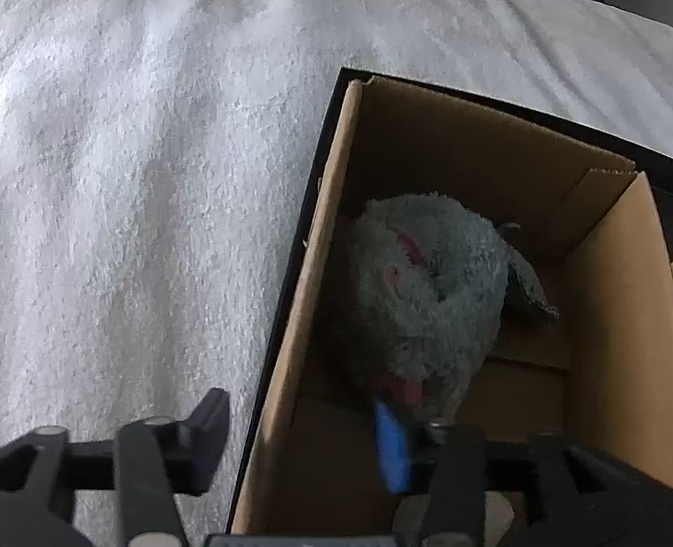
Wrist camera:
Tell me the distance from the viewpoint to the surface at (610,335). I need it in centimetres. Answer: 20.6 centimetres from the camera.
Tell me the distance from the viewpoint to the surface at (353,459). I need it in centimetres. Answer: 19.9 centimetres from the camera.
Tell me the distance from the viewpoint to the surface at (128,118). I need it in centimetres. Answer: 31.2 centimetres from the camera.
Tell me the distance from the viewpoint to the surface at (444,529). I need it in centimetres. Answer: 6.3 centimetres from the camera.
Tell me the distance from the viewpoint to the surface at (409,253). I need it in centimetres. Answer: 19.1 centimetres from the camera.
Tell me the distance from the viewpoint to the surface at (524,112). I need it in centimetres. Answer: 31.4 centimetres from the camera.
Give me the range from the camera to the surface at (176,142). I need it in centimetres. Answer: About 30.3 centimetres from the camera.
